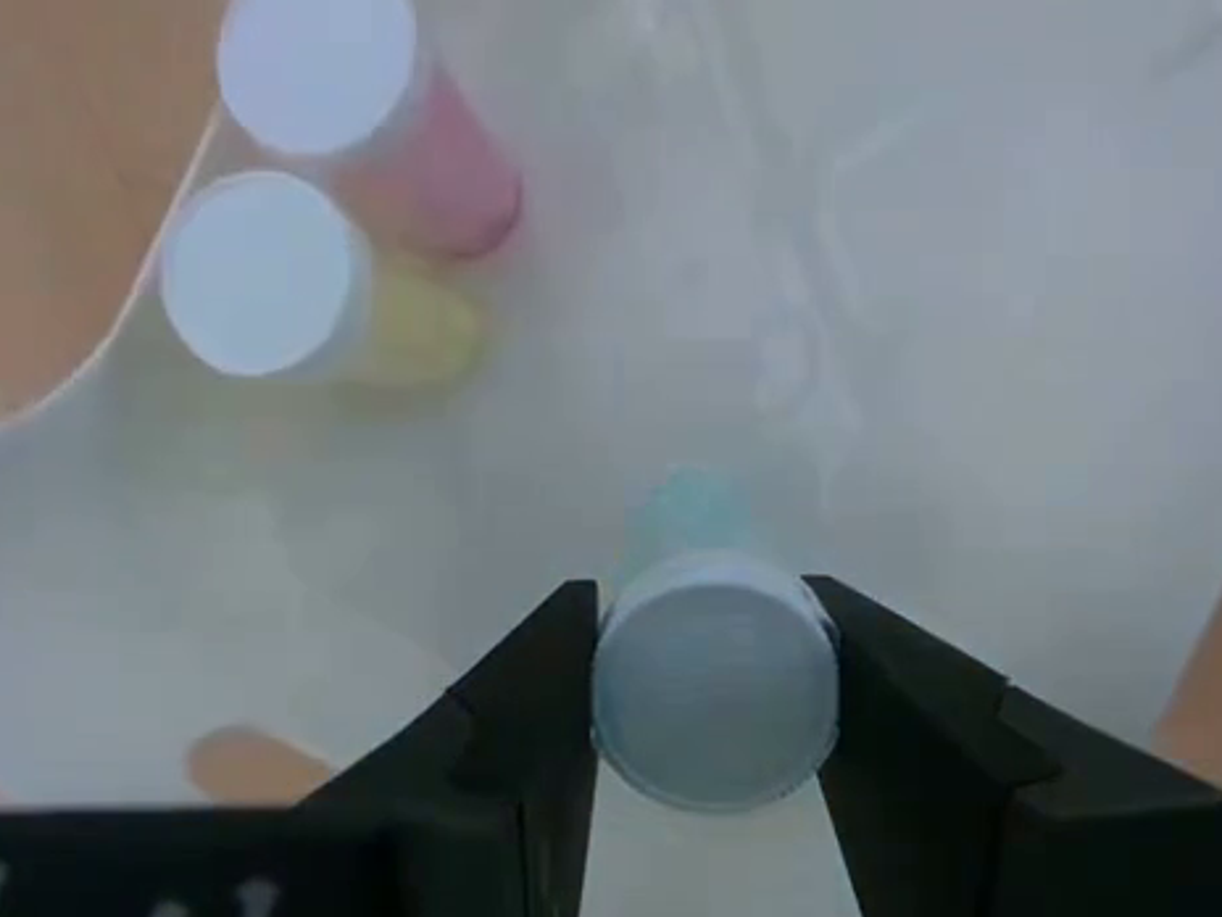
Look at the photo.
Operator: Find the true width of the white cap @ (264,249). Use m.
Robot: 0.03 metres or so.
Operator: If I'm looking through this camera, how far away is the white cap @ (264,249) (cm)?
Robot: Somewhere near 11 centimetres.
